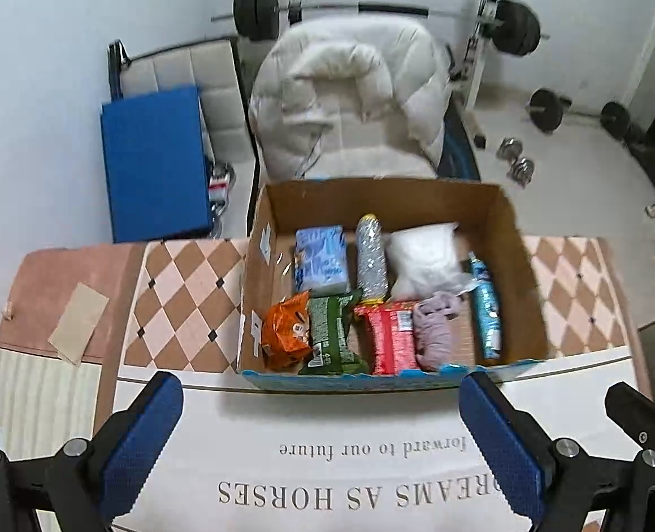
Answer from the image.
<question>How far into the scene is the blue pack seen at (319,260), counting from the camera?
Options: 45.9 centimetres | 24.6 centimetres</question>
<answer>45.9 centimetres</answer>
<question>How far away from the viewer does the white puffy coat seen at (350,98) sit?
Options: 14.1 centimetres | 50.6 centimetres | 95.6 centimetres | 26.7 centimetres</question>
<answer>95.6 centimetres</answer>
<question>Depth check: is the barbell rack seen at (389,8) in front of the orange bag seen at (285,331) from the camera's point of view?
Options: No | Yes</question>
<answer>No</answer>
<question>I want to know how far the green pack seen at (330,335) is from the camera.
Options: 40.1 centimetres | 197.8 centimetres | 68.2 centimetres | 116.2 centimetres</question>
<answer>40.1 centimetres</answer>
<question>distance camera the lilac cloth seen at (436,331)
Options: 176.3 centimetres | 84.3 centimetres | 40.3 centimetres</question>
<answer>40.3 centimetres</answer>
